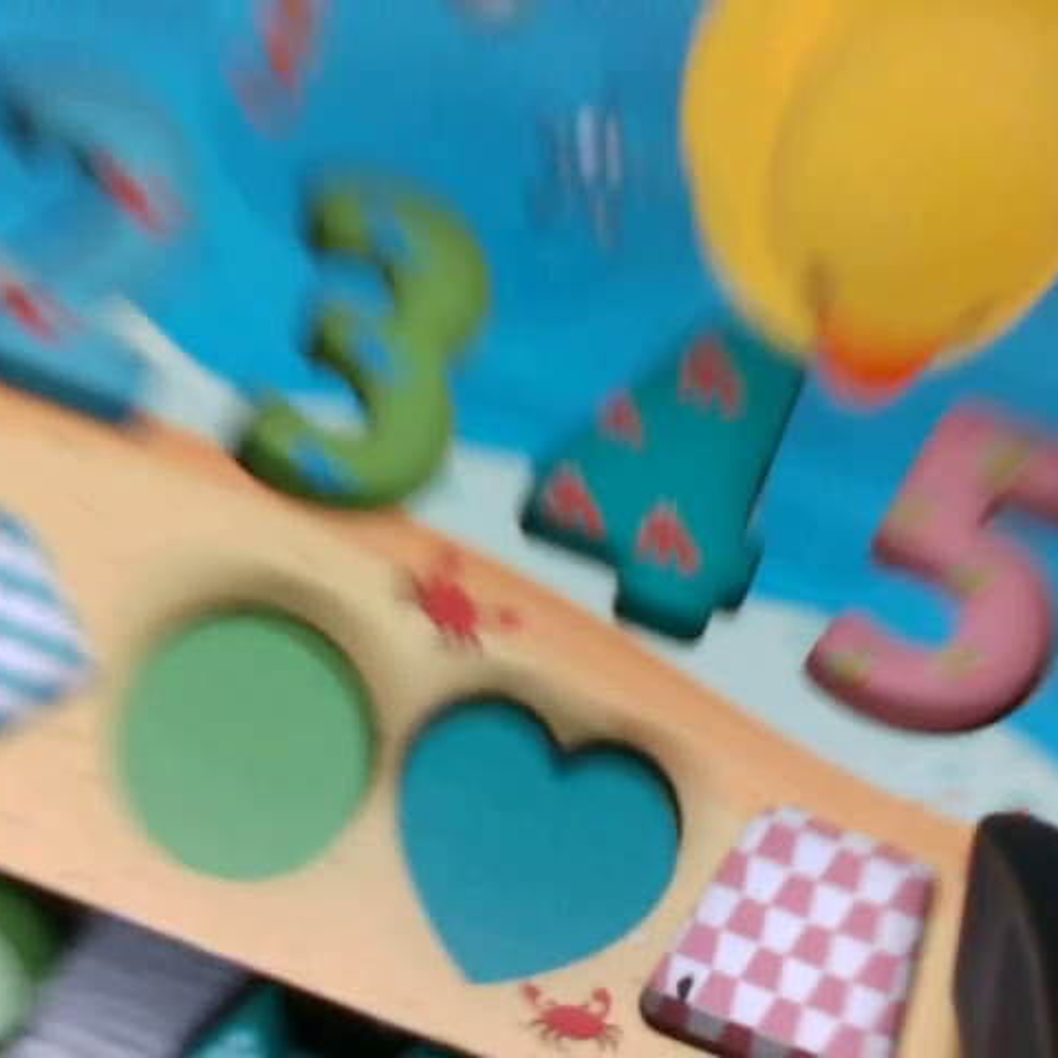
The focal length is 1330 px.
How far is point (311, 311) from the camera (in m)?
0.164
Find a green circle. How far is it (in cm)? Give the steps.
Position in the image: (250, 732)
Opposite edges: (247, 611), (247, 878)
Span in the image = 878 - 611 = 267 px
Real span ≈ 3.5 cm
Depth = focal length * real span / span in the image = 1330 * 3.5 / 267 = 17.4 cm
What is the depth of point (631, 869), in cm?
16.6
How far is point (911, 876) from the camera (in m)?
0.174
